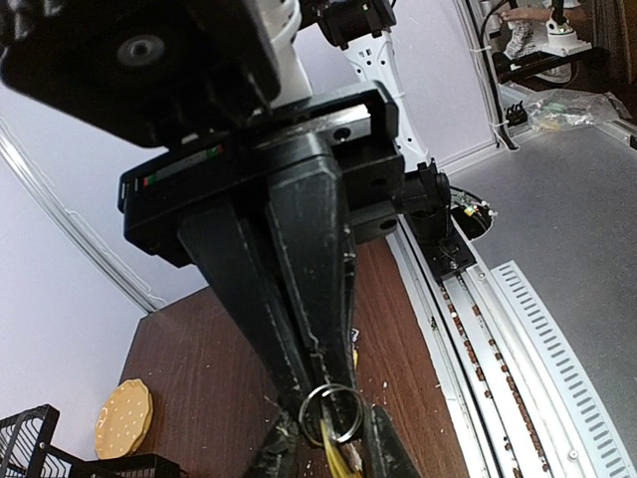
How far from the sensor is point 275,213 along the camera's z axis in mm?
86

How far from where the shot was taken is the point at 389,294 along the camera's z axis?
1.674ft

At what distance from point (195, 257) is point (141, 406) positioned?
65.1 cm

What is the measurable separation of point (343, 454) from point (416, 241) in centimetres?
50.4

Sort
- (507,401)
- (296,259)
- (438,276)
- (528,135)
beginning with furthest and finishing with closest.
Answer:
(528,135), (438,276), (507,401), (296,259)

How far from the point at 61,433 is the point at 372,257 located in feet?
2.400

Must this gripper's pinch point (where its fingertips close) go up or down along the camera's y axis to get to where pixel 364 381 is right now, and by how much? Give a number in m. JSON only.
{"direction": "down", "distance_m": 0.123}

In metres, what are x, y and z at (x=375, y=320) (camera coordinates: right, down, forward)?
(0.070, 0.105, 0.487)

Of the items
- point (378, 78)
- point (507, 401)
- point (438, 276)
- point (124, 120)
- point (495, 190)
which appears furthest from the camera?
point (495, 190)

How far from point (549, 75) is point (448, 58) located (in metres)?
0.739

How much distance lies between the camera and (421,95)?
603mm

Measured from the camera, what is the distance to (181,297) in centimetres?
87.9

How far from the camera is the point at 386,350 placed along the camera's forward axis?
44.0 centimetres

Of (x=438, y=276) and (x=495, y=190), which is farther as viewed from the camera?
(x=495, y=190)

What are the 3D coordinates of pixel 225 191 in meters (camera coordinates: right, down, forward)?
(-0.029, -0.016, 0.091)

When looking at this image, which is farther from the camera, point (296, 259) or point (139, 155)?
point (139, 155)

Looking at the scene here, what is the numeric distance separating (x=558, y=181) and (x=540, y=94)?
31.3cm

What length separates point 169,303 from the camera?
2.921 feet

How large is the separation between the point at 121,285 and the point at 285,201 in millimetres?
917

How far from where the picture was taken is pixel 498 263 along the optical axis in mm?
449

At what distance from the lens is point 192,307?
2.443ft

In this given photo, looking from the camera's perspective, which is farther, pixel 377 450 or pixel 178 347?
pixel 178 347

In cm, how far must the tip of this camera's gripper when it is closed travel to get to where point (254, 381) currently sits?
45.4

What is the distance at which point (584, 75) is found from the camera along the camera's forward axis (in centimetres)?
101.0

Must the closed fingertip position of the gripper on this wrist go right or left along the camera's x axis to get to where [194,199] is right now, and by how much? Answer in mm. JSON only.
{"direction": "left", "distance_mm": 39}

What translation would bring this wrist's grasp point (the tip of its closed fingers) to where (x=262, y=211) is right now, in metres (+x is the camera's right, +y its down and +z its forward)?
(-0.021, -0.064, 0.006)

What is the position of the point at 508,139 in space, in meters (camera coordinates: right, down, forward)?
(0.388, -0.235, 0.626)
